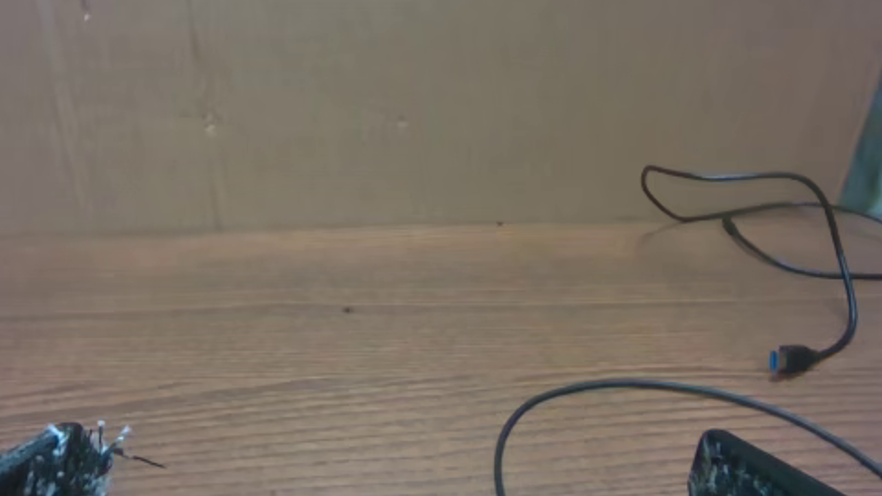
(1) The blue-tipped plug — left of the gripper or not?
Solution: No
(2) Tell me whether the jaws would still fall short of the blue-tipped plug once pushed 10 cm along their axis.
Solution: Yes
